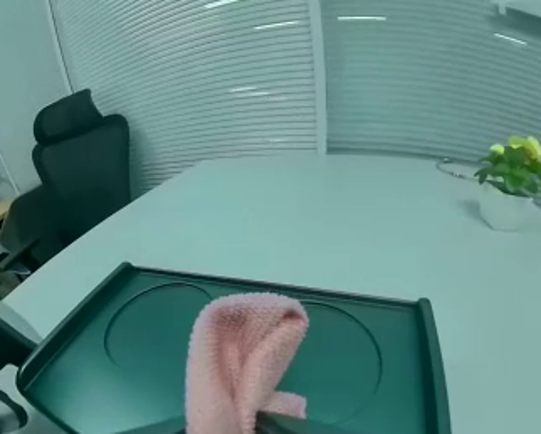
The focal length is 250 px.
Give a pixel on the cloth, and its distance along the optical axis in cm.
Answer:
[239, 397], 7.9 cm

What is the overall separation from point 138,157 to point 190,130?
295mm

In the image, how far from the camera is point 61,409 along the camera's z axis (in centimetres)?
8.8

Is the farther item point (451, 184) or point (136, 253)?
point (451, 184)

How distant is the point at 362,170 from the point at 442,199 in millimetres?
218

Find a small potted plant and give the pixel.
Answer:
(513, 172)

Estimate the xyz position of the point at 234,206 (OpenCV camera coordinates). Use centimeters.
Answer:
(-6.8, -2.2, 48.9)

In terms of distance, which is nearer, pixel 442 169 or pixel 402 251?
pixel 402 251

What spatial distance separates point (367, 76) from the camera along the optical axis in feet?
2.36

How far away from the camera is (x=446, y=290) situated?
24.4 centimetres

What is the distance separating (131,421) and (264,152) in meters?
0.88

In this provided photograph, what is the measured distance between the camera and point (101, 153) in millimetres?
915

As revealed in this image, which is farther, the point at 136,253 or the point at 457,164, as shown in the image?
the point at 457,164

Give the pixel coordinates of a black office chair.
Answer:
[78, 164]

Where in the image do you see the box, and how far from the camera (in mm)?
[377, 359], 117 mm

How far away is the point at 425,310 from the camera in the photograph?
0.13m

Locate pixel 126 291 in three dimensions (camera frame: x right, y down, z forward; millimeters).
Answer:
(-119, 58, 183)

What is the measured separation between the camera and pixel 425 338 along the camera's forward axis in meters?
0.12

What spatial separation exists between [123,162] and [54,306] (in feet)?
2.76

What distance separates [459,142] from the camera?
0.71 meters

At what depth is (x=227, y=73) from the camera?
0.81 meters
